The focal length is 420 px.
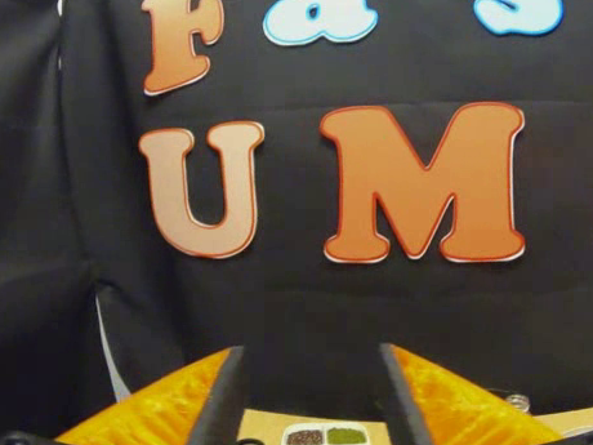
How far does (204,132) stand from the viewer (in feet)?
2.907

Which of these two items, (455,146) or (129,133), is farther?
(129,133)

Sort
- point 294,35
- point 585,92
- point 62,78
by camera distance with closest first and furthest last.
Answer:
1. point 585,92
2. point 294,35
3. point 62,78

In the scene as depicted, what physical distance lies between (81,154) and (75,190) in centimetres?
11.8

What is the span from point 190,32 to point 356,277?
0.759 metres

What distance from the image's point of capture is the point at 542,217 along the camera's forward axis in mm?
612

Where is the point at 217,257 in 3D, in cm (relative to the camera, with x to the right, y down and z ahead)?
(-17.5, 8.9, 89.5)

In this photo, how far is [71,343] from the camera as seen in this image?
37.84 inches

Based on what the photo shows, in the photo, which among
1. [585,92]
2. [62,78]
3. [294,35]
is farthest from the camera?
[62,78]

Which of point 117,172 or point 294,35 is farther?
point 117,172

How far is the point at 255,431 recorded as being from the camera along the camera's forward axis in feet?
2.419

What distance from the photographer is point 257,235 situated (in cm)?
84.6

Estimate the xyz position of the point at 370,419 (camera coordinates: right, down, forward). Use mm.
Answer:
(146, 461, 745)

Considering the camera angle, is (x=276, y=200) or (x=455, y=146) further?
(x=276, y=200)

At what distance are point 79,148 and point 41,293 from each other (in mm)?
468

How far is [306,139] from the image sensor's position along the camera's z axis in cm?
78.8

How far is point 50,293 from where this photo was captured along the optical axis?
900 millimetres

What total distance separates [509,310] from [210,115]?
2.498ft

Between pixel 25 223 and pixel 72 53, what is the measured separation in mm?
602

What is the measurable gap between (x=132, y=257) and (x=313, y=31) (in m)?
0.806

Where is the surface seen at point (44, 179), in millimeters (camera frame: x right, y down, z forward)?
(-671, -111, 944)

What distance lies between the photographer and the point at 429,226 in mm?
692

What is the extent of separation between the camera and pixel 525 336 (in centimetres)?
62.2
